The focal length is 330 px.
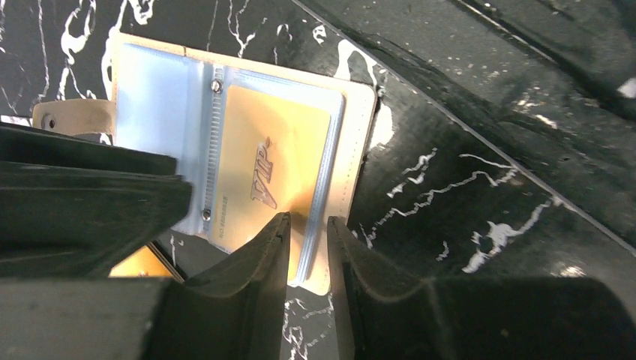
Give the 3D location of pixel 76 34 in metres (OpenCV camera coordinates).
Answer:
(-0.149, -0.094, 0.202)

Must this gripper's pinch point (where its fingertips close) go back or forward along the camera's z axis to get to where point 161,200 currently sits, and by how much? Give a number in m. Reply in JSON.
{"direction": "back", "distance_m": 0.041}

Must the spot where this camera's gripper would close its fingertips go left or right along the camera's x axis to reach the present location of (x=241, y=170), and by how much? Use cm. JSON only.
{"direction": "left", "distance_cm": 3.2}

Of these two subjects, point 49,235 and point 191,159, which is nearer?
point 49,235

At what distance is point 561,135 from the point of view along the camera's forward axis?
0.117 metres

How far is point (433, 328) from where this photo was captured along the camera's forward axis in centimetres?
3.5

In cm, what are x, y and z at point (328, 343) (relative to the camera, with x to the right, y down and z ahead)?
(0.9, 8.8, 17.6)

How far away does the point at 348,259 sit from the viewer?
9.2cm

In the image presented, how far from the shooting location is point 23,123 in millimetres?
249

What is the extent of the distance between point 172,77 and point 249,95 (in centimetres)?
4.8

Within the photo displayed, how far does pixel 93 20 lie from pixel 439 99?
20.4 cm

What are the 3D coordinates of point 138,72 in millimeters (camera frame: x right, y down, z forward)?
(-95, -60, 176)

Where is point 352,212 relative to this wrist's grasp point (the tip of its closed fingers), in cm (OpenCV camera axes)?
(2.1, -0.4, 0.1)

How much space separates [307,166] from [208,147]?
0.189ft

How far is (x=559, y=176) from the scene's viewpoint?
12.3 cm

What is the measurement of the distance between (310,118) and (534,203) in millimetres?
92

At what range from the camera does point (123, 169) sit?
146 mm

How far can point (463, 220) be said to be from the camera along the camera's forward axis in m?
0.130

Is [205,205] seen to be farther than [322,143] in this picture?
Yes

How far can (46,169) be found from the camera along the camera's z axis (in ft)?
0.296

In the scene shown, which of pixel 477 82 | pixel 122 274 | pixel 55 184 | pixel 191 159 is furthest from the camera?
pixel 122 274

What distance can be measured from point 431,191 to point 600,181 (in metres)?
0.058

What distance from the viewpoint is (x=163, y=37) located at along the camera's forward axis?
173 mm

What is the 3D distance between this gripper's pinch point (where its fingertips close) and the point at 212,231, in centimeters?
6.2

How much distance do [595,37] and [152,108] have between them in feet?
0.630

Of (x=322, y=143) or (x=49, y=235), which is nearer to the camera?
(x=49, y=235)

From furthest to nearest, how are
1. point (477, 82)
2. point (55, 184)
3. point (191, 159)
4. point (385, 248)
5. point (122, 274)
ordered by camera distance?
point (122, 274) → point (191, 159) → point (385, 248) → point (477, 82) → point (55, 184)
